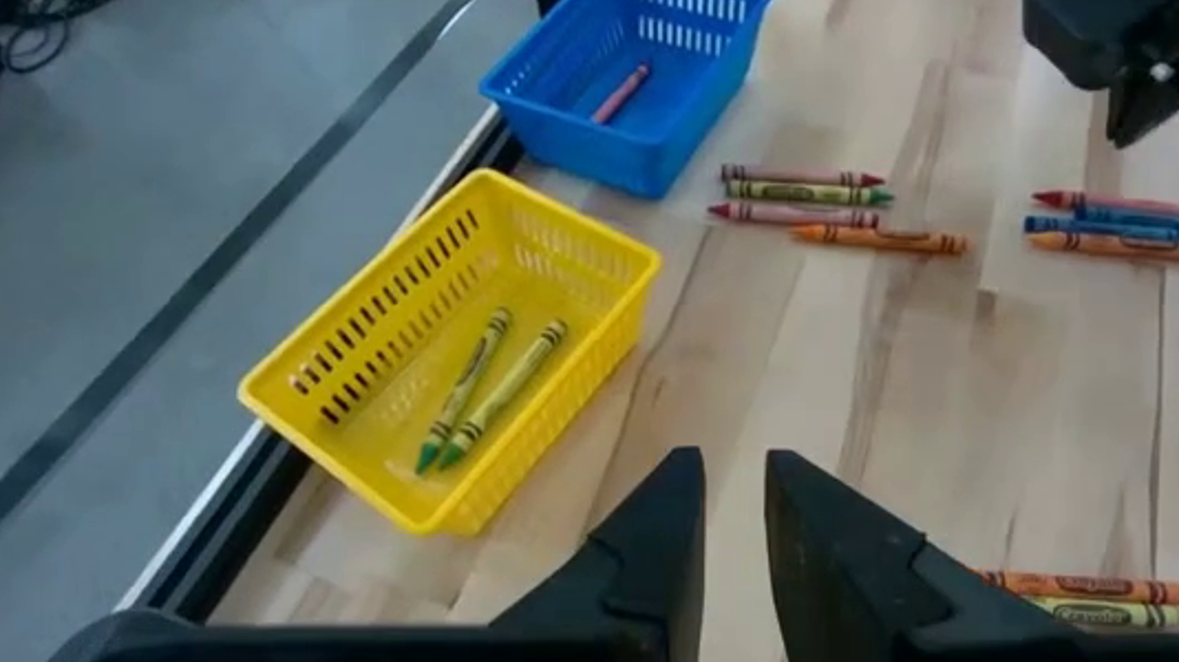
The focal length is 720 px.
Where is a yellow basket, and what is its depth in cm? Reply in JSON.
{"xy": [500, 250], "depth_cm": 37.3}
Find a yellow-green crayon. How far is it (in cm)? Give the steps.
Position in the image: (471, 433)
Edge pixels: (441, 465), (564, 323)
Apparent size = √((564 − 441)² + (465 − 323)²) = 188 px
Physical size ≈ 8.9 cm
Distance = focal length × physical size / apparent size = 720 × 8.9 / 188 = 34.1 cm
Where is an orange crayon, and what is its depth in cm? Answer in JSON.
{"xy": [1065, 241], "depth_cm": 37.0}
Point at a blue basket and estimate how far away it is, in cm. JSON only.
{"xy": [667, 14], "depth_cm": 46.1}
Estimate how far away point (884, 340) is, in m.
0.350
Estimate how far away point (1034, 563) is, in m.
0.289
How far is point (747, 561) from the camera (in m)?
0.297
